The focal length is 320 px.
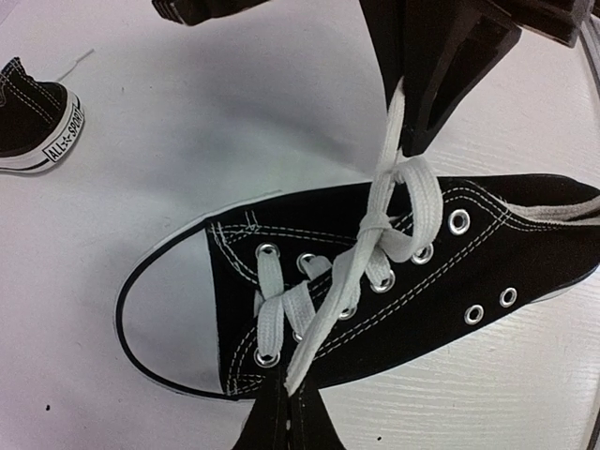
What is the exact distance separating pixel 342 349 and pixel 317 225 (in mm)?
49

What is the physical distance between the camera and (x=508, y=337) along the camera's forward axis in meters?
0.137

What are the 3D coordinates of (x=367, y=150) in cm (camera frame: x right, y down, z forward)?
(4.1, -3.8, 16.9)

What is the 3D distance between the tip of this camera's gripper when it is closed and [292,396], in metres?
0.019

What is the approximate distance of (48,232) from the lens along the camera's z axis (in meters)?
0.170

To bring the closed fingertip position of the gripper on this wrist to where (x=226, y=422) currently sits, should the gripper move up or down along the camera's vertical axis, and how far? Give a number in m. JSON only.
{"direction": "down", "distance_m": 0.051}

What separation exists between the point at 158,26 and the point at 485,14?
23.2 cm

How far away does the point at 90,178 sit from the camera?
177 mm

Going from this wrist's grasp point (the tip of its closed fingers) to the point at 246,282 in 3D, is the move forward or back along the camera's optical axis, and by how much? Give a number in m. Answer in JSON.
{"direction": "forward", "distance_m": 0.028}

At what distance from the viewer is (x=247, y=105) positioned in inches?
7.13

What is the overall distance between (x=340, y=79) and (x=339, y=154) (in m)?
0.053

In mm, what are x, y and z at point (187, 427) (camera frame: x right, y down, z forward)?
(-54, 109, 136)

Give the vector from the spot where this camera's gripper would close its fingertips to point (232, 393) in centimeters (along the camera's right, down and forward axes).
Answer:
(-2.4, 1.7, 1.9)

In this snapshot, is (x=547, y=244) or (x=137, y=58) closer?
(x=547, y=244)

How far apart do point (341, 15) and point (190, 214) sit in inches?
6.87

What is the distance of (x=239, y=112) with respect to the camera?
18.0 cm

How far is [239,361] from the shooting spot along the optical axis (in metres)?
0.112

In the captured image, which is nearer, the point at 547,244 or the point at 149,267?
the point at 547,244

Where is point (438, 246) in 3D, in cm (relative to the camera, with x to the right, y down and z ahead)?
(5.2, 1.0, 10.5)

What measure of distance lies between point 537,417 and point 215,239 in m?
0.205

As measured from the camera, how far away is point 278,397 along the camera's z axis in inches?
2.93

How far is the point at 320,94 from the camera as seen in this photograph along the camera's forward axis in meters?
0.180

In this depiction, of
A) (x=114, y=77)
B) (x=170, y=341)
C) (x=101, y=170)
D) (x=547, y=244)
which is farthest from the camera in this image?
(x=114, y=77)

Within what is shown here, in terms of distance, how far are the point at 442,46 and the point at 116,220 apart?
182 mm

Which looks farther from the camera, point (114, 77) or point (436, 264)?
point (114, 77)

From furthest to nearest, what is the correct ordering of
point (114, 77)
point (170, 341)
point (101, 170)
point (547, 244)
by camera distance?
point (114, 77), point (101, 170), point (170, 341), point (547, 244)

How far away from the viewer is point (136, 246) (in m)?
0.163
